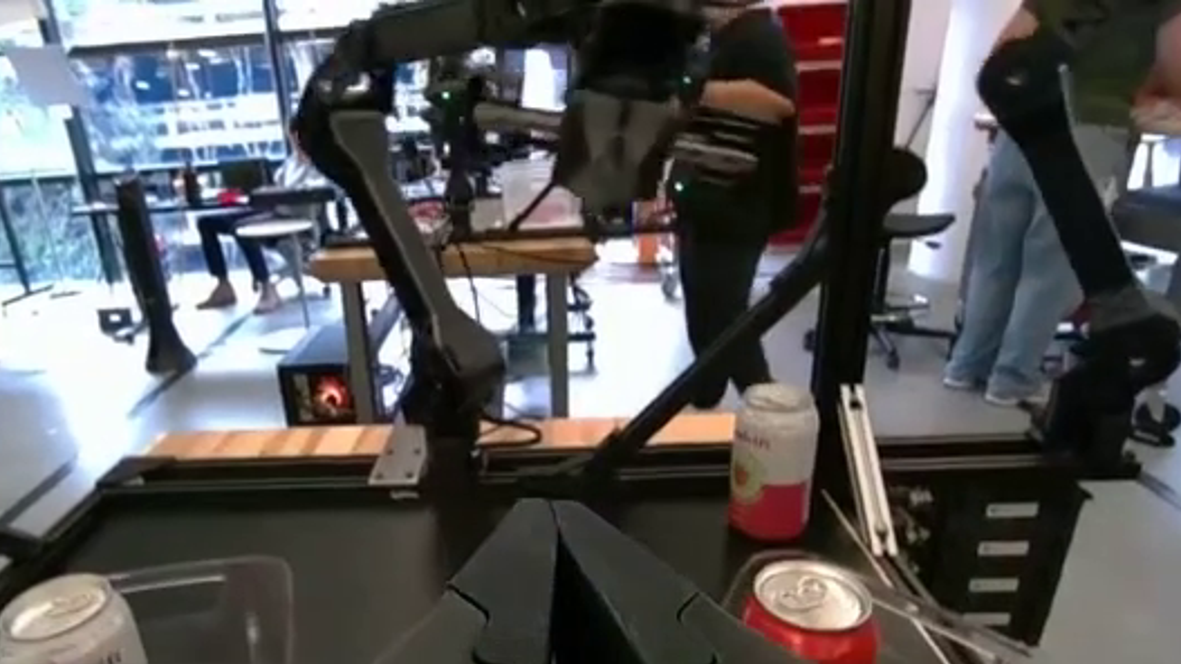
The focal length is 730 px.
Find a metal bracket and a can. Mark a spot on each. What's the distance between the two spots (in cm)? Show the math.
Metal bracket: pixel (859, 436), depth ≈ 65.6 cm
Can: pixel (807, 604), depth ≈ 35.8 cm
Difference in the image plane ≈ 19.4 cm
Depth difference = 65.6 - 35.8 = 29.8 cm
Distance = √(difference in the image plane² + depth difference²) = √(19.4² + 29.8²) = 35.6 cm
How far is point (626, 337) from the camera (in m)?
3.583
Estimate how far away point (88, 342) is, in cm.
418.6
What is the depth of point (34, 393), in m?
3.511
